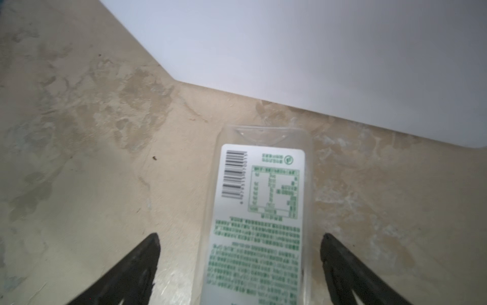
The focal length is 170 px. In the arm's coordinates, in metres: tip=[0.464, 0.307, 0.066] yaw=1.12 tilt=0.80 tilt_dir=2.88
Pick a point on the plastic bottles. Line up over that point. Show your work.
Plastic bottles: pixel (260, 211)
Going straight down, the gripper lands at: (239, 247)
Gap right in the picture ≈ 0.013 m
Gap up in the picture ≈ 0.019 m
Picture right, in the arm's axes = (cos(yaw), sin(yaw)) = (cos(1.12), sin(1.12)) = (0.436, 0.900)
Picture up, in the arm's axes = (-sin(yaw), cos(yaw)) = (-0.900, 0.436)
Move = gap right × picture right + gap up × picture up = 0.013 × (0.436, 0.900) + 0.019 × (-0.900, 0.436) = (-0.011, 0.020) m
Goal = tip + move = (0.464, 0.307) + (-0.011, 0.020) = (0.453, 0.327) m
Length of the move = √((-0.011)² + 0.020²) = 0.023 m
Lined up before moving (within 0.02 m)? 0.023 ≥ 0.02, so no
